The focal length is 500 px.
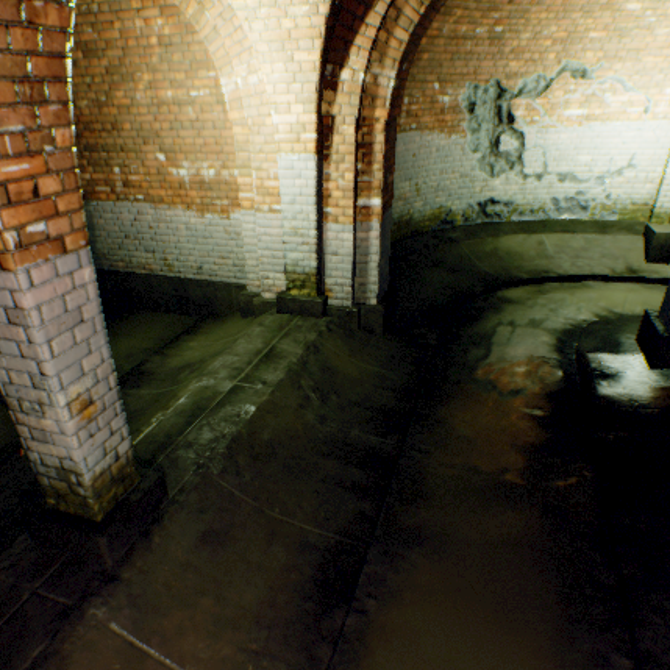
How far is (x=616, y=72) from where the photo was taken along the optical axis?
29.3 ft

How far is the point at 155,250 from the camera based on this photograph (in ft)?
24.5

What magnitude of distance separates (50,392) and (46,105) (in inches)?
52.8

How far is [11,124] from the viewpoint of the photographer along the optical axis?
6.78 feet

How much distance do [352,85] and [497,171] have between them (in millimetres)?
4986

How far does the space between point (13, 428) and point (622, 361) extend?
22.1 feet

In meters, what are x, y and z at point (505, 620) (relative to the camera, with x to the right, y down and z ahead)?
(1.07, 1.82, 3.08)

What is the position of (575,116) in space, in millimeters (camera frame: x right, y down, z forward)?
(4091, -3694, 9266)

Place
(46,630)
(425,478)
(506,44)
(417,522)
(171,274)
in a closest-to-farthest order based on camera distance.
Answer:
1. (46,630)
2. (417,522)
3. (425,478)
4. (171,274)
5. (506,44)

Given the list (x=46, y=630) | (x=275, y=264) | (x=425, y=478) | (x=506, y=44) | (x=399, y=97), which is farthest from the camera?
(x=506, y=44)

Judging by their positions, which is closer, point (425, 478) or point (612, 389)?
point (425, 478)

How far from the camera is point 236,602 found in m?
2.95

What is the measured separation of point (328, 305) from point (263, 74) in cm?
261

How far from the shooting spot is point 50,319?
7.83 ft

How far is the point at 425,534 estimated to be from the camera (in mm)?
3721

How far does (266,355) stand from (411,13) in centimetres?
359

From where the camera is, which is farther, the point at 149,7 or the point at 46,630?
the point at 149,7

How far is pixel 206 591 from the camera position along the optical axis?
2.95 meters

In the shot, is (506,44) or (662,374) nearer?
(662,374)

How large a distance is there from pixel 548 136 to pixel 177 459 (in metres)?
8.70

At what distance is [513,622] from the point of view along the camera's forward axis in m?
3.07

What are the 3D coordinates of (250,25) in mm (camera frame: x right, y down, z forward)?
(-845, -2975, 5131)

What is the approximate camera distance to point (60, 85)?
89.2 inches
